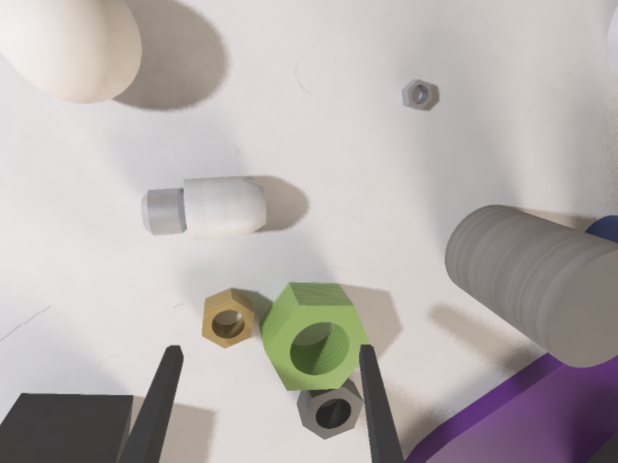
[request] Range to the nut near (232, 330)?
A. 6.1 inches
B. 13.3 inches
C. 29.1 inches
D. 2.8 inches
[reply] A
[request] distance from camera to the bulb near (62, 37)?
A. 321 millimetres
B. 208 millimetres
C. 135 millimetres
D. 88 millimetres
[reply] D
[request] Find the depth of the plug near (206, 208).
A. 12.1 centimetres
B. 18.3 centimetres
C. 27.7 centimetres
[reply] A
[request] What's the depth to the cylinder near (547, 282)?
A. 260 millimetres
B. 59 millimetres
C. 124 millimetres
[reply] C
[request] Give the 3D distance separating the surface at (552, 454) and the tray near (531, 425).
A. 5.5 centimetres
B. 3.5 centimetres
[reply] B
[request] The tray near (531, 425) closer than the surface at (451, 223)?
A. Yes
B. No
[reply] B
